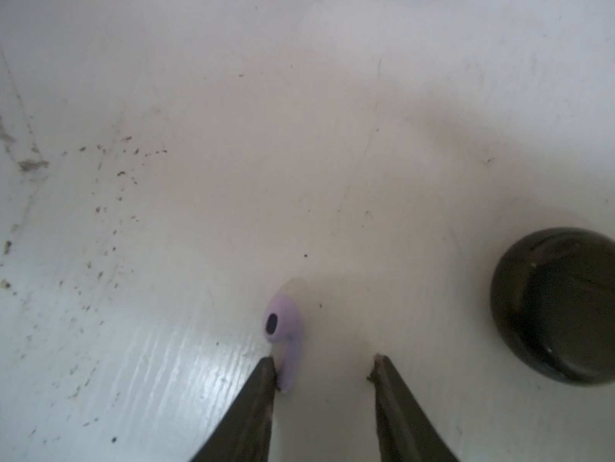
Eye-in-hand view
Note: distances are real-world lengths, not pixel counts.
Input: how far away is the spot at pixel (554, 366) from the spot at pixel (178, 442)
Output: roughly 13.2 cm
Input: how far away is the white table at pixel (226, 160) from the loose lilac earbud at pixel (284, 327)
Output: roughly 6.6 cm
Input: how far away is the spot at pixel (223, 143) from the spot at pixel (413, 377)
Output: roughly 11.3 cm
Input: how far away is the spot at pixel (164, 87) from the spot at pixel (408, 242)
Output: roughly 11.6 cm
Input: Tell me how far into the scene the white table at pixel (226, 160) sits, measured from the camera.
Output: roughly 10.6 cm
Input: Find the depth of the loose lilac earbud at pixel (284, 327).
Output: roughly 10.0 cm
Input: In this image, is the spot at pixel (413, 377) over 20 cm away from the camera? Write 1 for yes and 0 for no.
Output: 0
